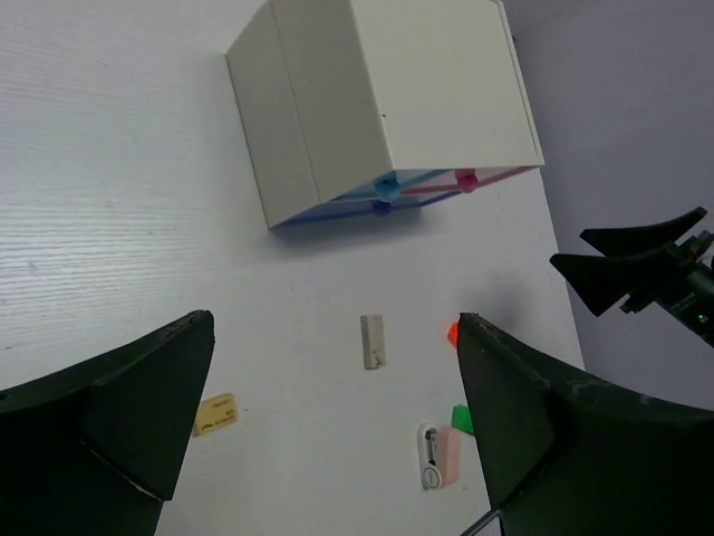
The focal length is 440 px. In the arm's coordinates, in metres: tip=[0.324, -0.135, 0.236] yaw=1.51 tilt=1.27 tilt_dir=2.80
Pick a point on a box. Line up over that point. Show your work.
Box: pixel (385, 102)
Spot straight below the gripper: (136, 361)
Error right in the picture ≈ 0.088 m
Error up in the picture ≈ 0.166 m
Picture right, in the arm's axes = (cos(yaw), sin(yaw)) = (cos(1.51), sin(1.51)) = (0.061, 0.998)
Picture up, in the arm's axes = (-sin(yaw), cos(yaw)) = (-0.998, 0.061)
Move = error right * picture right + error up * picture up = 0.088 * (0.061, 0.998) + 0.166 * (-0.998, 0.061) = (-0.160, 0.098) m
Goal = tip + move = (0.324, -0.135) + (-0.160, 0.098) = (0.164, -0.037) m
Length of the move = sqrt((-0.160)^2 + 0.098^2) = 0.188 m
Lined up before the move (within 0.02 m)? 0.188 >= 0.02, so no
